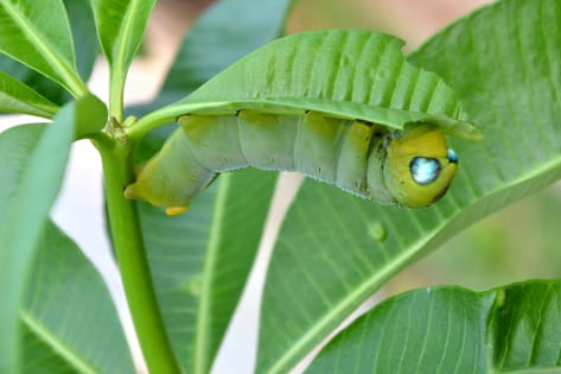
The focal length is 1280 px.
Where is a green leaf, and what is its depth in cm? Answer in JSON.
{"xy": [329, 83], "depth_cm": 28.2}
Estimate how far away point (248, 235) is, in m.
0.41
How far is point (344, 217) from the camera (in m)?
0.38
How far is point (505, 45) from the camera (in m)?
0.35
